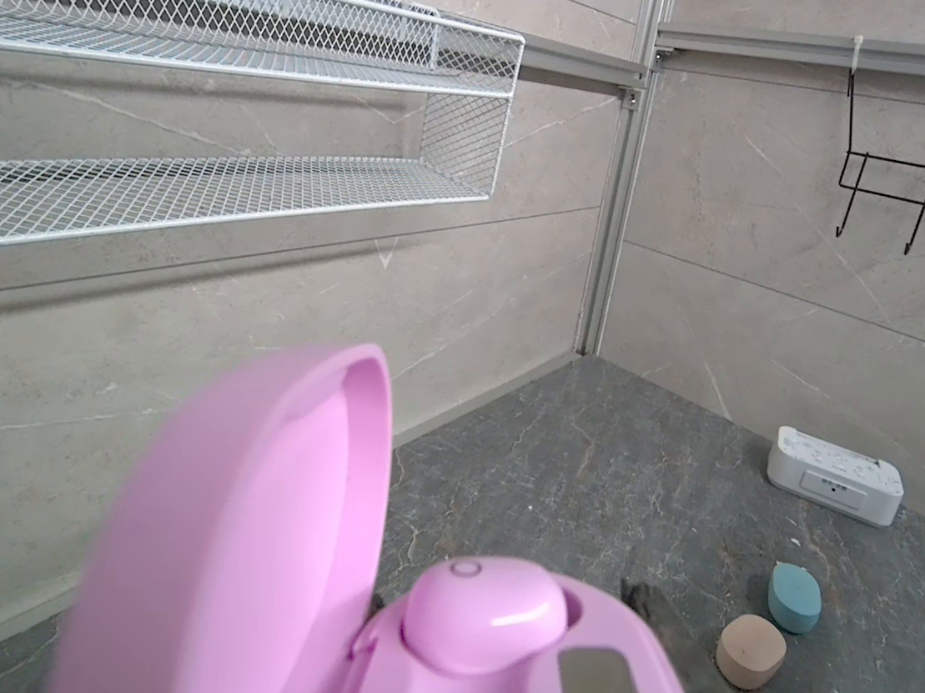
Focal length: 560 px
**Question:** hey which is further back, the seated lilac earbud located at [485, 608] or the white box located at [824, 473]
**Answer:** white box

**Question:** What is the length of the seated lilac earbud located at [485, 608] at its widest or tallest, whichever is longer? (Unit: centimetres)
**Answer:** 2.1

